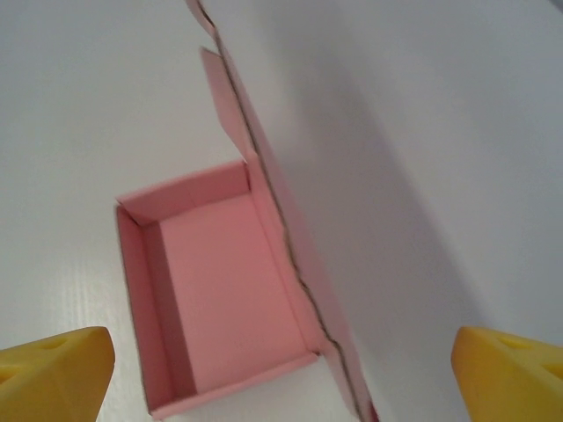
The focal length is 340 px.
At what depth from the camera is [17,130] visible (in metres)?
0.336

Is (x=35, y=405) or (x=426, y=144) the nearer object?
(x=35, y=405)

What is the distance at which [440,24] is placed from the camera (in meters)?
0.386

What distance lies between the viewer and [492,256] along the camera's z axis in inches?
10.59

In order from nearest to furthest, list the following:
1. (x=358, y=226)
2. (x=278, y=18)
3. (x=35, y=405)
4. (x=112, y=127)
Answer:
(x=35, y=405)
(x=358, y=226)
(x=112, y=127)
(x=278, y=18)

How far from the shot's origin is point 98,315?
0.841ft

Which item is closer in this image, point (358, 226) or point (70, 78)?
point (358, 226)

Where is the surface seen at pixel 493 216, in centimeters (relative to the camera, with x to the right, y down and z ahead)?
(17.5, 0.5, 28.3)

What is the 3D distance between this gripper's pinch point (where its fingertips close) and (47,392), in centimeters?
5.5

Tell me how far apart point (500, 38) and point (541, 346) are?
40.9cm

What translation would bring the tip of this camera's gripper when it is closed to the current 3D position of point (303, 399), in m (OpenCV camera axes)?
(0.013, 0.091, 0.136)

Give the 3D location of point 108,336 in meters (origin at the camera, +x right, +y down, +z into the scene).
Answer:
(-0.047, 0.034, 0.092)

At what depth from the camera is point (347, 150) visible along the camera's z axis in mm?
315

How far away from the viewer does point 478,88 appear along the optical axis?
0.343m

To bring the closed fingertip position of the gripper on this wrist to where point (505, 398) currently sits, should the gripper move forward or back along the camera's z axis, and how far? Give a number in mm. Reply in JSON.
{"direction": "back", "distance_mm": 19}

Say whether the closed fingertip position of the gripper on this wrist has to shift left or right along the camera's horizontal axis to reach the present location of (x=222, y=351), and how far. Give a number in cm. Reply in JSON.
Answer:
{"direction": "left", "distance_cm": 4.4}

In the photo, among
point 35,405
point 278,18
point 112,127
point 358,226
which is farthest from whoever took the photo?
point 278,18

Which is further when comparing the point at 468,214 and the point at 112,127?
the point at 112,127

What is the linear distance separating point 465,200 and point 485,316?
3.80 inches

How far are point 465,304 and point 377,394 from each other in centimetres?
9.3

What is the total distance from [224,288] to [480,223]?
0.701 ft

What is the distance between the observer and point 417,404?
0.227m

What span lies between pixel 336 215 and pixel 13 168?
30.0 cm

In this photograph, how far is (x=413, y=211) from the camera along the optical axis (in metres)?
0.288

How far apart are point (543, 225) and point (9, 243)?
443 mm

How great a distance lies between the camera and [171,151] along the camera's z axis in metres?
0.319

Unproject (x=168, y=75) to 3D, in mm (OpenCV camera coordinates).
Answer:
(-121, -143, 361)
